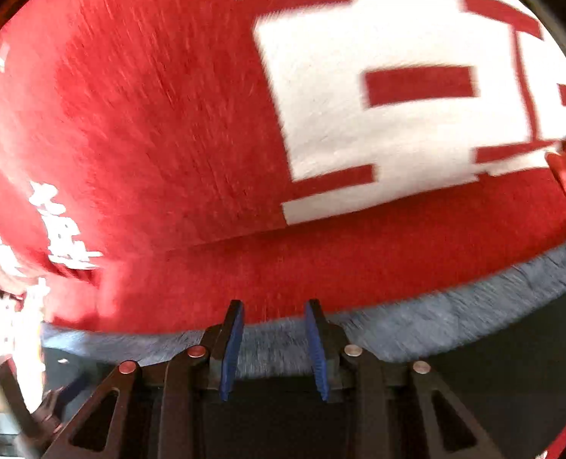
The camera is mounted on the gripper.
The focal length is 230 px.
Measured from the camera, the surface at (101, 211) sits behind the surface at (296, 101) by 4 cm.
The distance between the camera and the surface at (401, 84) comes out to 9 cm.
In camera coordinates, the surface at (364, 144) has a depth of 12 cm.
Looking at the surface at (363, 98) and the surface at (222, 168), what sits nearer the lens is the surface at (363, 98).
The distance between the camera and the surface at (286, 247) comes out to 16 cm.
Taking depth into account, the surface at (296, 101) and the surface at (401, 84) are 6 cm apart.
